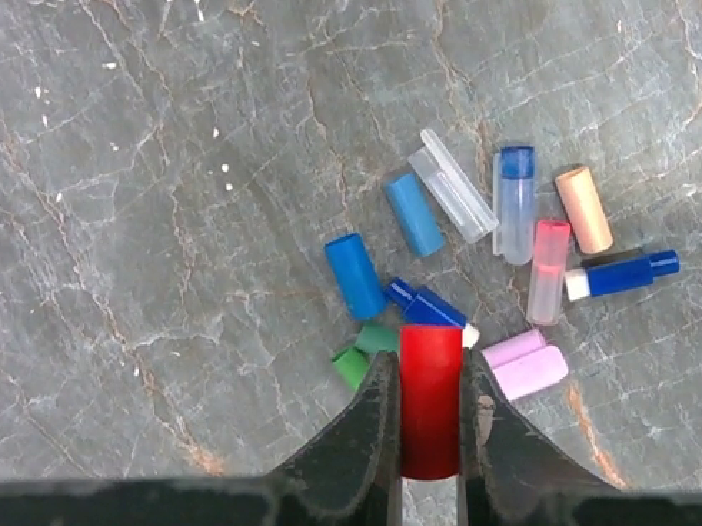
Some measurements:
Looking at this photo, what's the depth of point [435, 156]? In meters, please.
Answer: Roughly 0.22 meters from the viewpoint.
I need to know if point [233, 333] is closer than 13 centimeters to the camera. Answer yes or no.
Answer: No.
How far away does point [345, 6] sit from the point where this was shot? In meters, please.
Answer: 0.22 meters, roughly.
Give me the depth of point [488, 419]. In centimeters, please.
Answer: I'd estimate 10 centimeters.
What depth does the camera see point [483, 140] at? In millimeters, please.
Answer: The camera is 225 millimeters from point [483, 140].
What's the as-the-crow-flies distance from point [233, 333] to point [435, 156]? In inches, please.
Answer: The distance is about 5 inches.
